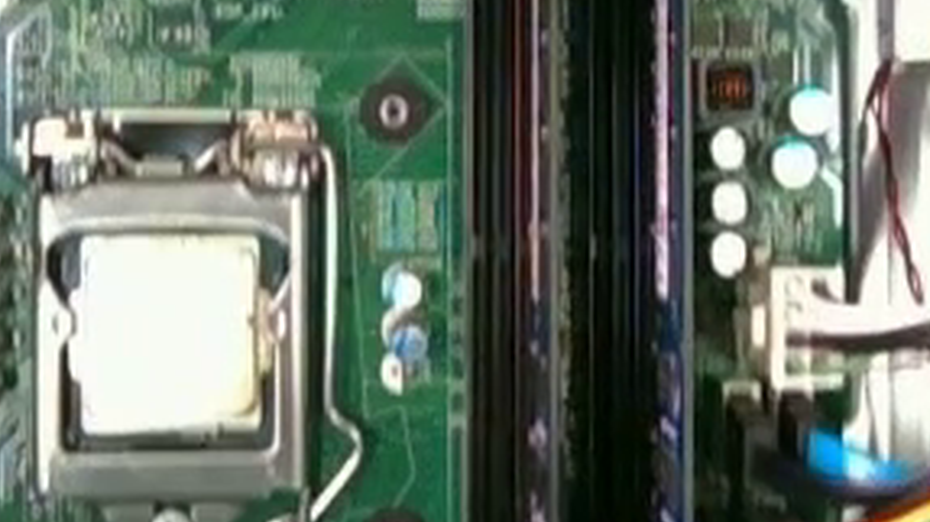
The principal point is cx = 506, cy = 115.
[request] Report x, y, z in centimeters for the CPU socket, relative to the camera, with axes x forward, y left, z up.
[reply] [21.9, 5.5, -1.9]
